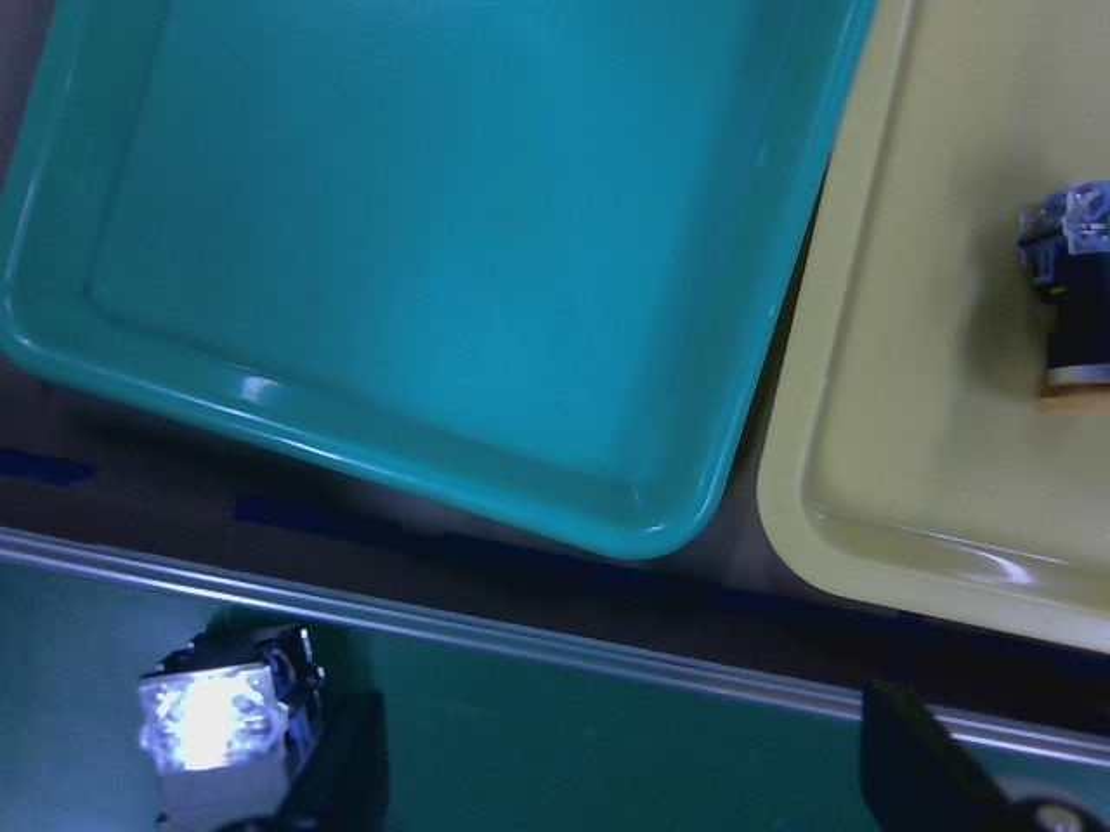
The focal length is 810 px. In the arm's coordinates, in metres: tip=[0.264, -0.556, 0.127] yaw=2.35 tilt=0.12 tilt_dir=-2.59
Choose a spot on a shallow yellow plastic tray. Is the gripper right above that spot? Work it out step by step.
Shallow yellow plastic tray: pixel (923, 489)
Spot straight below the gripper: (583, 579)
Error right in the picture ≈ 0.124 m
Error up in the picture ≈ 0.030 m
Picture right, in the arm's axes = (cos(yaw), sin(yaw)) = (cos(2.35), sin(2.35)) = (-0.703, 0.711)
Picture up, in the arm's axes = (-sin(yaw), cos(yaw)) = (-0.711, -0.703)
Move = error right × picture right + error up × picture up = 0.124 × (-0.703, 0.711) + 0.030 × (-0.711, -0.703) = (-0.109, 0.067) m
New position = tip + move = (0.264, -0.556) + (-0.109, 0.067) = (0.155, -0.489) m
Distance to move = √((-0.109)² + 0.067²) = 0.128 m
Lined up (within 0.02 m)? 0.128 ≥ 0.02, so no
